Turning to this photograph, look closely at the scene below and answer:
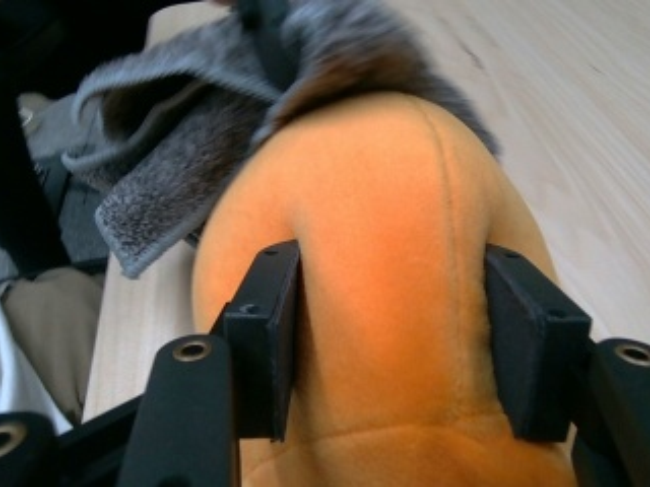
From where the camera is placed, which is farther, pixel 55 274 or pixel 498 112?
pixel 55 274

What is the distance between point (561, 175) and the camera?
0.26m

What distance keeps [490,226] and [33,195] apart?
46.6 cm

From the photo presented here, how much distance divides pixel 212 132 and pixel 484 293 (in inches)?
4.47

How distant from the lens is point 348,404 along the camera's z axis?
0.08 m

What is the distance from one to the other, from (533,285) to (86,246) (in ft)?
4.13

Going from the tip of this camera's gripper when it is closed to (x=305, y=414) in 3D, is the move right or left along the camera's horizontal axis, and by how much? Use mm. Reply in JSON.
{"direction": "left", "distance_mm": 17}

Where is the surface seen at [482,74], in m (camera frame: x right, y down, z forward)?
(0.121, -0.130, 0.331)

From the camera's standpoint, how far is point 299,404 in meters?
0.09

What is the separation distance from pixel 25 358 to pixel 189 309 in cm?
14.6

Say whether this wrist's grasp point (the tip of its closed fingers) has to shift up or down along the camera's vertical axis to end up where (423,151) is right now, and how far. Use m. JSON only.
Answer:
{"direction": "up", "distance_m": 0.028}

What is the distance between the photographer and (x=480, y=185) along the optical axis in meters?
0.10

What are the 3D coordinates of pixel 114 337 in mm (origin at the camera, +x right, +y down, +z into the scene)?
(-99, 45, 213)

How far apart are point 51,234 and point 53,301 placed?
19.4cm

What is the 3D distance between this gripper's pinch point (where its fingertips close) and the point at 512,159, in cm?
19.5

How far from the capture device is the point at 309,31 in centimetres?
12.1

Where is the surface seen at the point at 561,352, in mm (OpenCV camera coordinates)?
(38, 17, 69)

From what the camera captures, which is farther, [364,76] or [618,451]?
[364,76]

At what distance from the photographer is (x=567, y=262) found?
216 millimetres

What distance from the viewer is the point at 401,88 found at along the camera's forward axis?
13.3cm

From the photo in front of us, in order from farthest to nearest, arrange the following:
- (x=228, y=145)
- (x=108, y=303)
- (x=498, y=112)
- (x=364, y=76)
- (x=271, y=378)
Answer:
(x=498, y=112)
(x=108, y=303)
(x=228, y=145)
(x=364, y=76)
(x=271, y=378)

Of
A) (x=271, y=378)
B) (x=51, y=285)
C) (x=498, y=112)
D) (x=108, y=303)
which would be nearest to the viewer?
(x=271, y=378)

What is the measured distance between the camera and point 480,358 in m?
0.08

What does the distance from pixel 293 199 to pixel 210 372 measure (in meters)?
0.05

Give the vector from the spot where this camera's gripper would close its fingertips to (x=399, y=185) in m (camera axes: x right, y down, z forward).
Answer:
(0.002, -0.018, -0.022)

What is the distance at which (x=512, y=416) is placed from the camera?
7.7 cm
